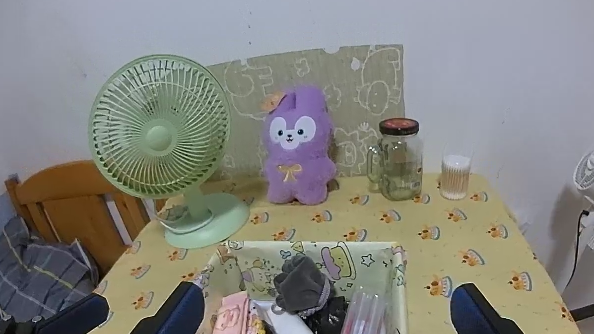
Sanity check: how long is the purple plush rabbit really? Give it in inches.
8.9 inches
What's the depth of the jar in this frame? Give it in inches.
20.6 inches
Let me know the depth of the green desk fan. Give it in inches.
13.9 inches
The purple plush rabbit less wide than 3 inches? (Y/N)
N
Along the viewing direction, how far away is the purple plush rabbit? Give it in inches.
21.7 inches
